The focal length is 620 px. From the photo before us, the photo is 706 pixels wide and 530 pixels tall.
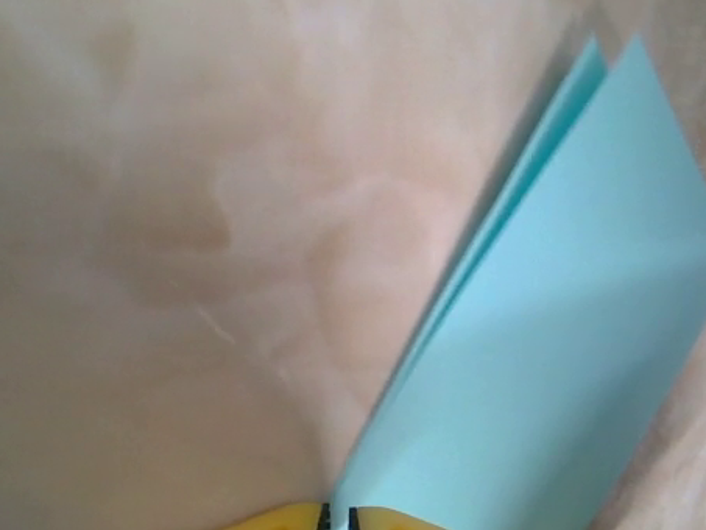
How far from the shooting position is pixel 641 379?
16.7 cm

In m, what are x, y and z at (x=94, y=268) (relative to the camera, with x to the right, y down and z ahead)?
(-0.027, 0.000, 0.063)

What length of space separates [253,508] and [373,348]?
0.029 m

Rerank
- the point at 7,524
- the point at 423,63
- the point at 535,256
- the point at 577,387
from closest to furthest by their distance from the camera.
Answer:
the point at 7,524 < the point at 423,63 < the point at 535,256 < the point at 577,387

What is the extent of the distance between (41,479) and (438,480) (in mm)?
72

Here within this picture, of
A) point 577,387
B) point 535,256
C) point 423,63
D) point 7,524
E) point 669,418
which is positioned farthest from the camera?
point 669,418

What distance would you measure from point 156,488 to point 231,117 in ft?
0.149

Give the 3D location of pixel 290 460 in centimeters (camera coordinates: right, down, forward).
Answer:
(-0.9, 2.8, 8.7)

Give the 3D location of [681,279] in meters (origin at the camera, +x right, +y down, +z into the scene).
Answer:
(0.089, 0.004, 0.169)

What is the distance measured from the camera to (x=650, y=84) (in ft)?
0.433

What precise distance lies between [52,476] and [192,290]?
0.025 meters

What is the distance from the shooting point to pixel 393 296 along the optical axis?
0.308ft

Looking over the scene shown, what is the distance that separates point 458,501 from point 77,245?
0.090m

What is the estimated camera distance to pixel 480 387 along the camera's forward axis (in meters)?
0.115

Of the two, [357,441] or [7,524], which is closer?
[7,524]

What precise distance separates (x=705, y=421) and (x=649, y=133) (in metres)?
0.131

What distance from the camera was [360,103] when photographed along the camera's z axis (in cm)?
8.2

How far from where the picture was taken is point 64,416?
6.4 cm

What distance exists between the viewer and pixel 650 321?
16.2 cm

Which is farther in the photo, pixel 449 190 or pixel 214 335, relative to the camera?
pixel 449 190

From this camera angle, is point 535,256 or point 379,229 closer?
point 379,229

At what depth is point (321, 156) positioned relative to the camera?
0.260 ft

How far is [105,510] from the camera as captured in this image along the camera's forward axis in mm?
69
